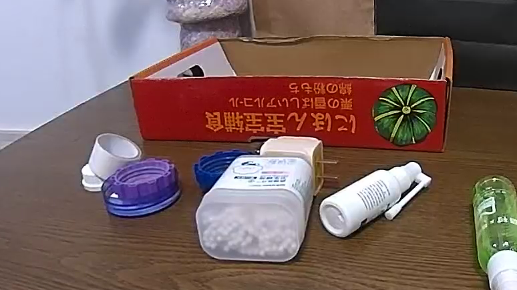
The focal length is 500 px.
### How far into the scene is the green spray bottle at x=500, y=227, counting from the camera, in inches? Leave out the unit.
11.0

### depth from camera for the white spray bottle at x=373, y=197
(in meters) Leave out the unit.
0.336

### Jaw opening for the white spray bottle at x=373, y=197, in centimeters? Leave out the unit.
3.0

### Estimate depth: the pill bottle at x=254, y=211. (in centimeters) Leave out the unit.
30.1

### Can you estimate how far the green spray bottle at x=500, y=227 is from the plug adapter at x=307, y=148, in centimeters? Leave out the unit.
15.8

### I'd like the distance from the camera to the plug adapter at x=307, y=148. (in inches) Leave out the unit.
14.7

